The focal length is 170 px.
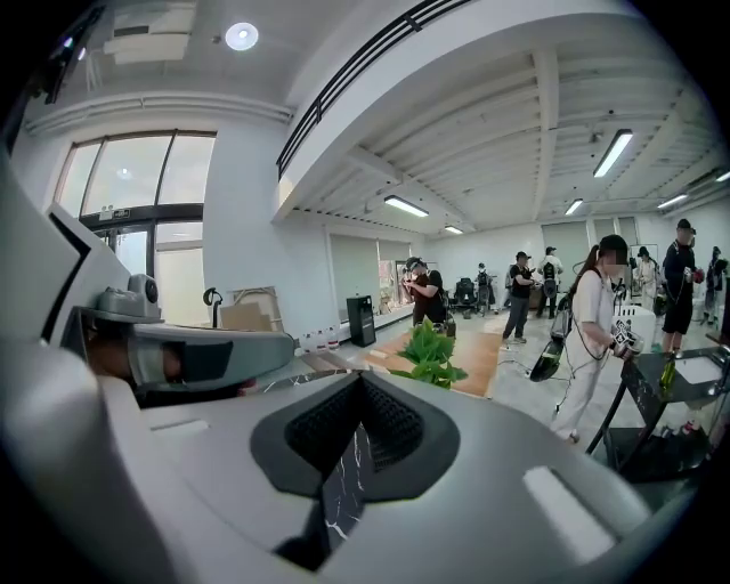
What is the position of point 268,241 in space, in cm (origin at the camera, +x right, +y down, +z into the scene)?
(-170.6, -86.3, 275.2)

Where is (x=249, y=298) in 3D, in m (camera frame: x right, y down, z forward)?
(-1.869, 0.130, 2.472)

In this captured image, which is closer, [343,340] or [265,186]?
[265,186]

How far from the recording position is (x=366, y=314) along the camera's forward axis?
361.0cm

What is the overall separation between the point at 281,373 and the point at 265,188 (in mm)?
3133

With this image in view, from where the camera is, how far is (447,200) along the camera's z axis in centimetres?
320.2

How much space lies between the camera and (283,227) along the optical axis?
293.0 cm

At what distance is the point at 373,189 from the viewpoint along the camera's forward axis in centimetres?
265.8

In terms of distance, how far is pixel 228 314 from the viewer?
2.159 metres

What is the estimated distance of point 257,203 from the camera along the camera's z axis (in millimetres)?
2575

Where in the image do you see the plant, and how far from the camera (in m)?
(432,353), 0.416 m

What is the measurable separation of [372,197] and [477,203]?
246.3 centimetres

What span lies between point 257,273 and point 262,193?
4.836 ft

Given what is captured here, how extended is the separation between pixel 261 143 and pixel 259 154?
305 millimetres

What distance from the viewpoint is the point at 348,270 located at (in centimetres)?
411.1

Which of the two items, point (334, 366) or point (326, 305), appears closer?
point (334, 366)

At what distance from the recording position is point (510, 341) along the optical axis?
2.686m
